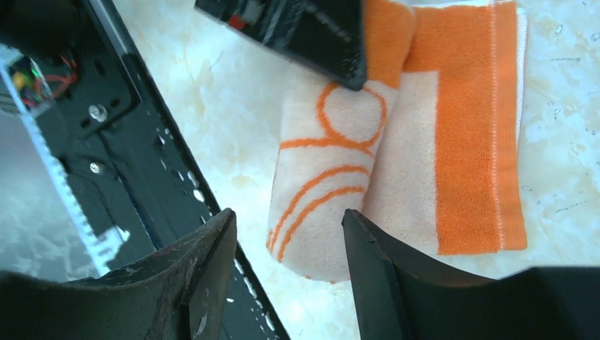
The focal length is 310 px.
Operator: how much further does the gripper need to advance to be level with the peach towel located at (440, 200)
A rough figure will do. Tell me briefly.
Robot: Approx. 4 centimetres.
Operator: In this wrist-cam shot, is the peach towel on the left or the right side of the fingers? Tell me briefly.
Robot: Pretty sure it's right.
